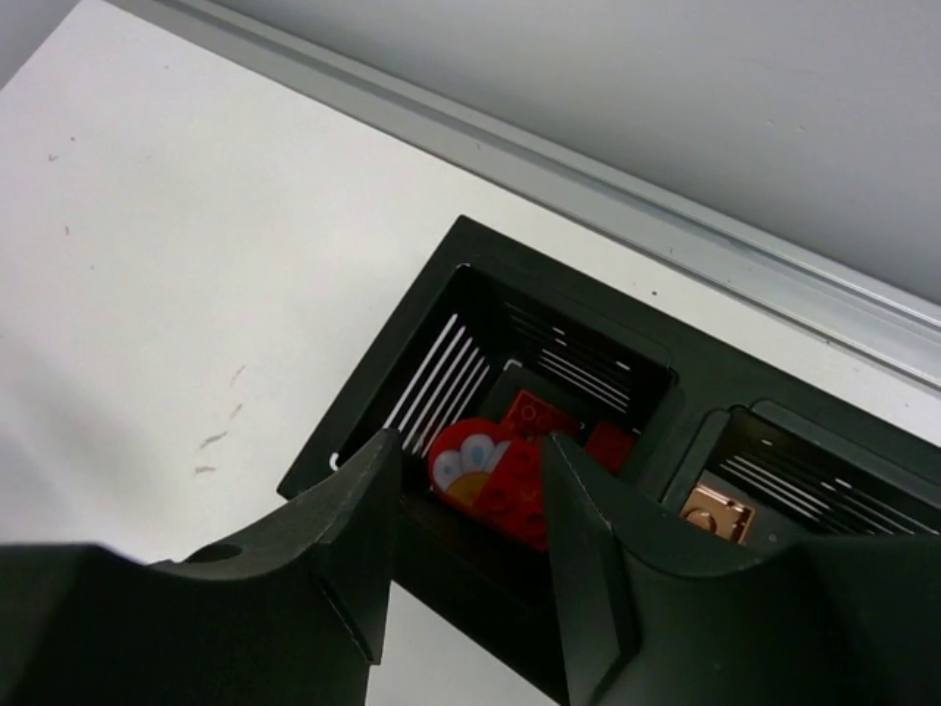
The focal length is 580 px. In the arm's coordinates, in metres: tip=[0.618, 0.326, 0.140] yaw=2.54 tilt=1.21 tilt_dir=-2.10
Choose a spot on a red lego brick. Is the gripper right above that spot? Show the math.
Red lego brick: at (609, 444)
Spot straight below the gripper: (511, 485)
Error right in the image ≈ 0.040 m
Error up in the image ≈ 0.020 m
Image right, in the arm's axes = (cos(yaw), sin(yaw)) = (cos(2.54), sin(2.54)) = (-0.824, 0.566)
Image up, in the arm's axes = (-sin(yaw), cos(yaw)) = (-0.566, -0.824)
Move = error right · image right + error up · image up = 0.040 · (-0.824, 0.566) + 0.020 · (-0.566, -0.824) = (-0.044, 0.006) m
New position = tip + move = (0.618, 0.326) + (-0.044, 0.006) = (0.574, 0.332) m
Distance to move = √((-0.044)² + 0.006²) = 0.044 m
Lined up (within 0.02 m)? 0.044 ≥ 0.02, so no
